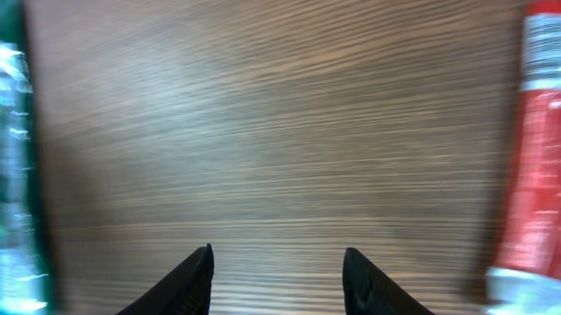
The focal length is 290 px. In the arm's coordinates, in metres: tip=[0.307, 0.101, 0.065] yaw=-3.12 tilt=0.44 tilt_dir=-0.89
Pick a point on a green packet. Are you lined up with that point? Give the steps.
Green packet: pixel (26, 275)
Spot straight below the gripper: (315, 204)
Offset right in the picture ≈ -0.249 m
Offset up in the picture ≈ -0.081 m
Picture right, in the arm's axes = (cos(yaw), sin(yaw)) = (cos(-3.12), sin(-3.12)) = (-1.000, -0.022)
Picture up, in the arm's axes = (-sin(yaw), cos(yaw)) = (0.022, -1.000)
Move = offset right × picture right + offset up × picture up = -0.249 × (-1.000, -0.022) + (-0.081) × (0.022, -1.000) = (0.247, 0.086) m
Goal = tip + move = (0.307, 0.101) + (0.247, 0.086) = (0.554, 0.187) m
Distance to move = √(0.247² + 0.086²) = 0.262 m
Lined up (within 0.02 m)? 0.262 ≥ 0.02, so no
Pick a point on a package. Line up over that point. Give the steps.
Package: pixel (524, 271)
Spot straight below the gripper: (315, 204)
Offset right in the picture ≈ 0.101 m
Offset up in the picture ≈ -0.022 m
Picture right, in the arm's axes = (cos(yaw), sin(yaw)) = (cos(-3.12), sin(-3.12)) = (-1.000, -0.022)
Picture up, in the arm's axes = (-sin(yaw), cos(yaw)) = (0.022, -1.000)
Move = offset right × picture right + offset up × picture up = 0.101 × (-1.000, -0.022) + (-0.022) × (0.022, -1.000) = (-0.101, 0.020) m
Goal = tip + move = (0.307, 0.101) + (-0.101, 0.020) = (0.206, 0.121) m
Distance to move = √((-0.101)² + 0.020²) = 0.103 m
Lined up before the move (within 0.02 m)? 0.103 ≥ 0.02, so no
